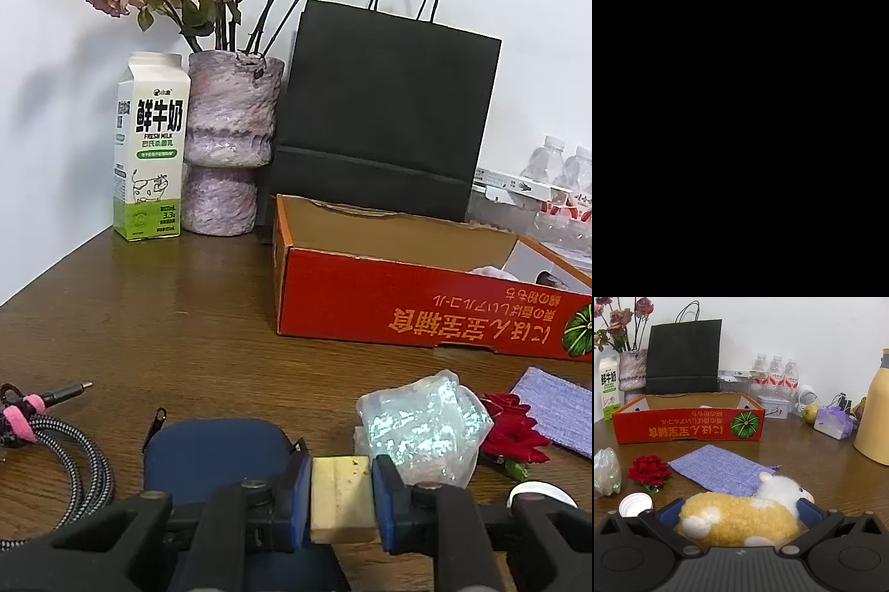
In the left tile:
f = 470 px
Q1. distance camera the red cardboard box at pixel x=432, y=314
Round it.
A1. 36 cm

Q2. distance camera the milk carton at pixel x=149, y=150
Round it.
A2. 52 cm

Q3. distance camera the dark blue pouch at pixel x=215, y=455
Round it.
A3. 19 cm

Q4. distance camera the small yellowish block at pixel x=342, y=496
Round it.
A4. 12 cm

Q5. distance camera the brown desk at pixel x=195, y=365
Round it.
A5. 31 cm

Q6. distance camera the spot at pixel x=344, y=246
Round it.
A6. 57 cm

